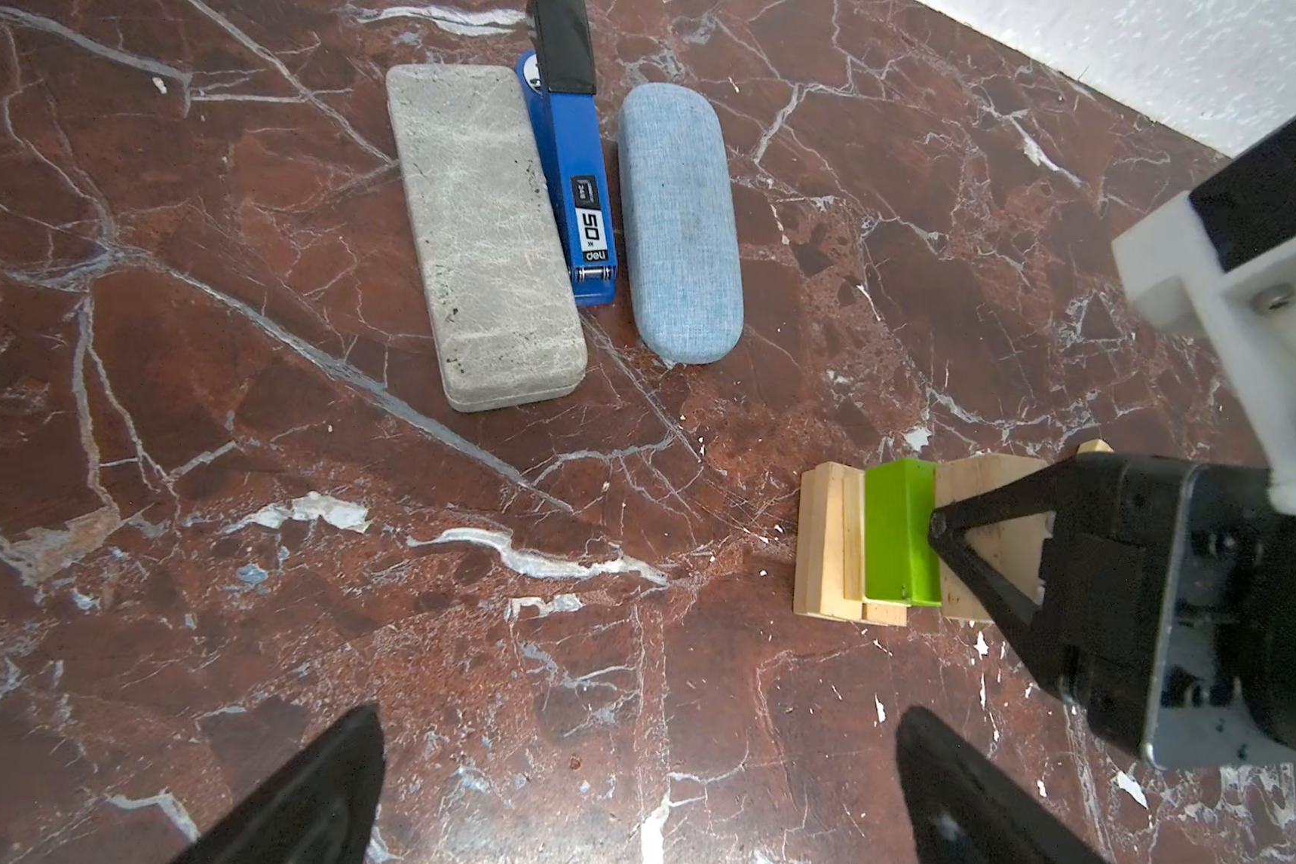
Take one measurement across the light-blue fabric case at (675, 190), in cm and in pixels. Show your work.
Real size ≈ 15.7 cm
Opposite edges: (665, 83), (693, 362)
Size in the image = √((693 - 665)² + (362 - 83)²) = 280 px
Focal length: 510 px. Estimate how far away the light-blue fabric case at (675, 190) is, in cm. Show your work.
Depth = focal length · real size / size in the image = 510 · 15.7 / 280 = 28.6 cm
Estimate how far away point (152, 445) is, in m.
0.217
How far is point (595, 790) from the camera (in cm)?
23.6
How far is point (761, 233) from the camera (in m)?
0.332
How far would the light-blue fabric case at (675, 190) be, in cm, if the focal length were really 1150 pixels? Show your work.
Depth = focal length · real size / size in the image = 1150 · 15.7 / 280 = 64.5 cm
